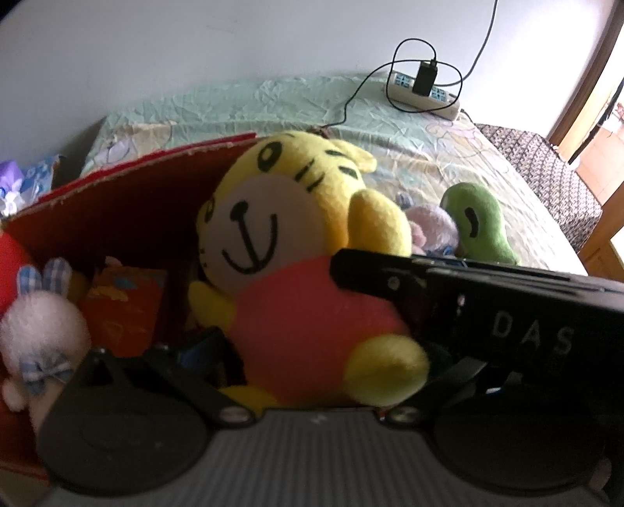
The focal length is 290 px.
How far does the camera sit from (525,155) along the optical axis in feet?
2.600

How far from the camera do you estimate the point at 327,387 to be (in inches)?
4.51

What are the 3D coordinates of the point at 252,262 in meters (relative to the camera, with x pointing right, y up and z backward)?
(-0.035, -0.001, -0.140)

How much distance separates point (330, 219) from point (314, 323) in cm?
4.7

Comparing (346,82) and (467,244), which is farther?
(346,82)

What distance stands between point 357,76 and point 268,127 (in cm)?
30.7

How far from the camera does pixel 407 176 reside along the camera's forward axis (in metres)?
0.392

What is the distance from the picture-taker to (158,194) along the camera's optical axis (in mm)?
187

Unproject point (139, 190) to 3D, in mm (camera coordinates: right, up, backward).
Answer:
(-133, 50, -178)

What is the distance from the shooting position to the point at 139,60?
0.371 meters

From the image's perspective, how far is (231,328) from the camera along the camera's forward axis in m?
0.137

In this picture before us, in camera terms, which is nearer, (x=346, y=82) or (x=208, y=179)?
(x=208, y=179)

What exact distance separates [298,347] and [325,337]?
1.3 centimetres

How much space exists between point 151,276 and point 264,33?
0.503 meters

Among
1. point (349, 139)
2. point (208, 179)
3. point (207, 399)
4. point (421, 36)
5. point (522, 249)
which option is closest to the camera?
point (207, 399)

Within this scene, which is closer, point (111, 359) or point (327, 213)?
point (111, 359)

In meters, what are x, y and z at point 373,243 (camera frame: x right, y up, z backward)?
(0.022, 0.007, -0.124)

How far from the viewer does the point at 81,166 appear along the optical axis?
0.468 metres

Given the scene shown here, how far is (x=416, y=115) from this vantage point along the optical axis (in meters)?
0.505

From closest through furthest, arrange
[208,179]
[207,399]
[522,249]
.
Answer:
[207,399]
[208,179]
[522,249]

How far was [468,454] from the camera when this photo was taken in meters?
0.043

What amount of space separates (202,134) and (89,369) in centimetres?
40.8

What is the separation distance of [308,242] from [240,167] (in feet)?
0.206
